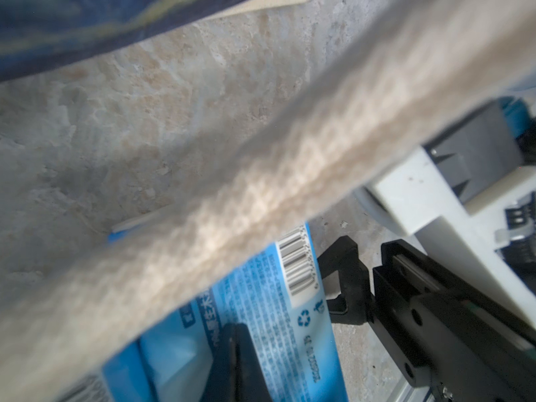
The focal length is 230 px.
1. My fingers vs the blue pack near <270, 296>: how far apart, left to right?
Right: 15mm
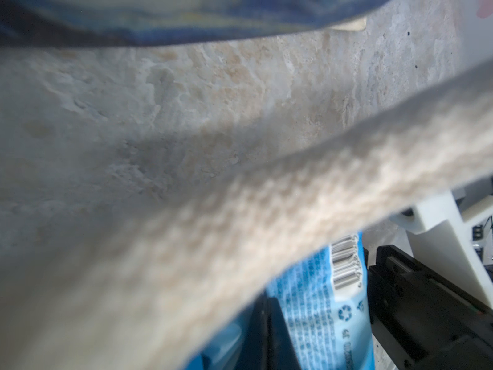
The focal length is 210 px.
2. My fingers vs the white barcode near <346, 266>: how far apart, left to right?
Right: 40mm
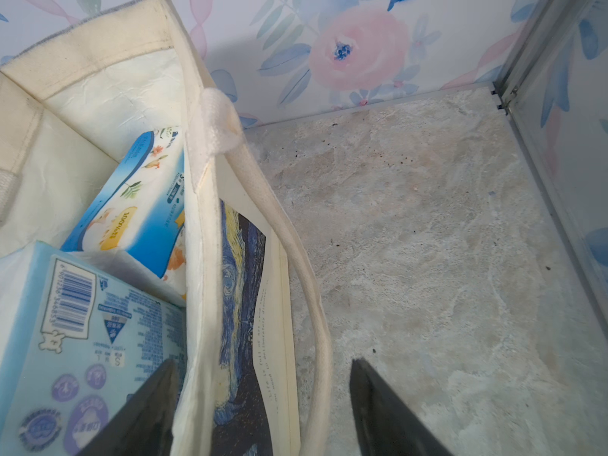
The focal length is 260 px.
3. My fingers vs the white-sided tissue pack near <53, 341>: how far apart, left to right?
Left: 104mm
